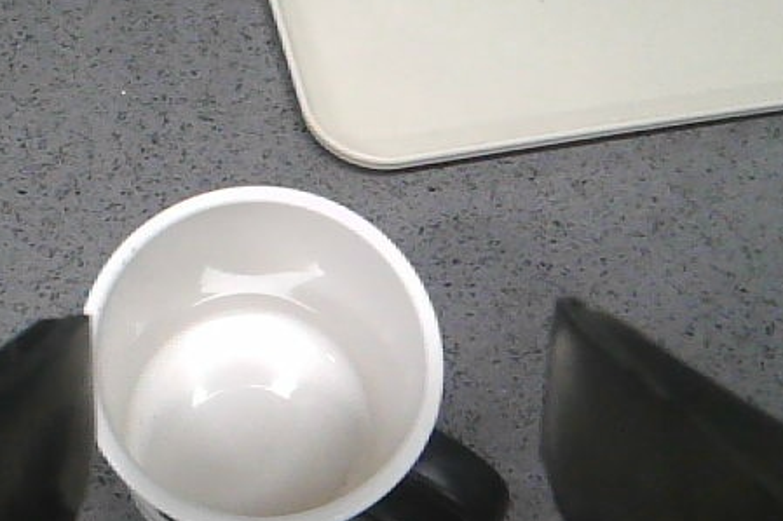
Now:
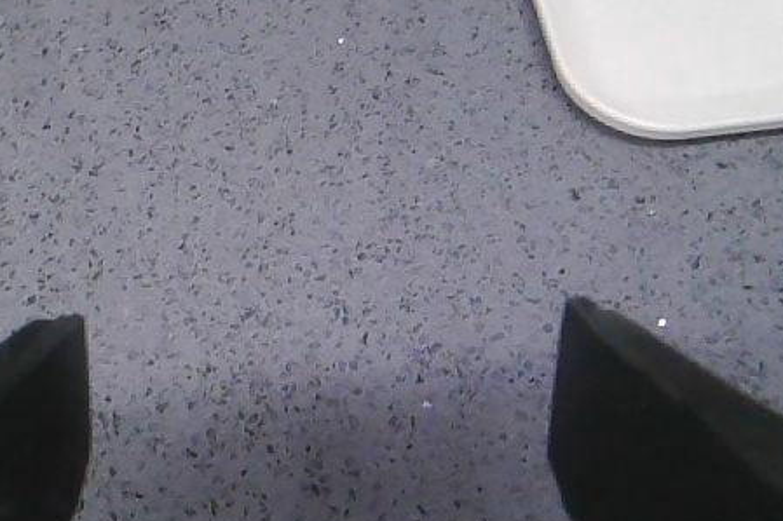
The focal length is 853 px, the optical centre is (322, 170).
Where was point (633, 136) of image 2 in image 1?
[364, 168]
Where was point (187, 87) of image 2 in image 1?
out of view
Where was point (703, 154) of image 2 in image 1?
[418, 180]
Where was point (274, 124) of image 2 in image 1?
[64, 168]
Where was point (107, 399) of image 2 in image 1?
out of view
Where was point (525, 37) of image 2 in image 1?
[281, 87]
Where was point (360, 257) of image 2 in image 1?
hidden
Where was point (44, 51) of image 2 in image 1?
out of view
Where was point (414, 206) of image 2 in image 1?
hidden
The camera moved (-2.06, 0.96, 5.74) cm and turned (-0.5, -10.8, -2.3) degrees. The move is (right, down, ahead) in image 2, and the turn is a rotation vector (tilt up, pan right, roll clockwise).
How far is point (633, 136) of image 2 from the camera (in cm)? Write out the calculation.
Match in image 1: (364, 168)
Lens distortion: small
With the camera's turn undone = (364, 168) rotated by (0.5, 10.8, 2.3) degrees = (529, 165)
Shift in x = 529 - 633 = -104 px
Pixels from centre = 529 - 322 = 207 px
Depth = (focal length · move right - pixels from centre · move ahead) / shift = (853 · (-2.06) - 207 · 5.74) / (-104) = (-1757.18 - 1188.18) / (-104) = -2945.36 / (-104) = 28.3 cm
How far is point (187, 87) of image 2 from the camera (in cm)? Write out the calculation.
Match in image 1: out of view, so can't triangulate
Depth by eye ≈ 30.4 cm
